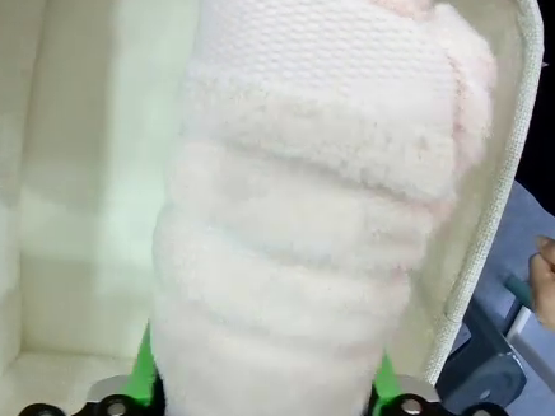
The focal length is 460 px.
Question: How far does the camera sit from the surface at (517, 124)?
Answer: 158 mm

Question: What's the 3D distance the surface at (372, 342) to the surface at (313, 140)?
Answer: 47 mm

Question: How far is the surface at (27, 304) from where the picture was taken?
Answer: 255 mm

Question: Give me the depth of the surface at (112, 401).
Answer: 96 mm

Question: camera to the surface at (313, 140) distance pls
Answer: 80 mm

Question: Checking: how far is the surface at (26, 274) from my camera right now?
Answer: 249 mm

